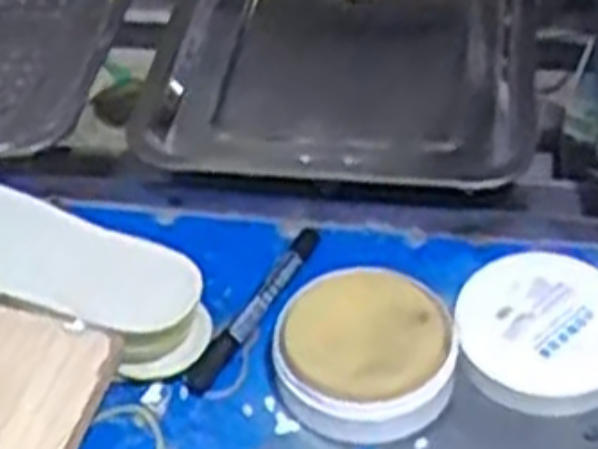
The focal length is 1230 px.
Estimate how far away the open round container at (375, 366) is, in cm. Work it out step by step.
Edges: (271, 354), (457, 354)
Physical size ≈ 10.8 cm
Size in the image = 457 - 271 = 186 px
Distance from the camera = focal length × physical size / size in the image = 1230 × 10.8 / 186 = 71.4 cm
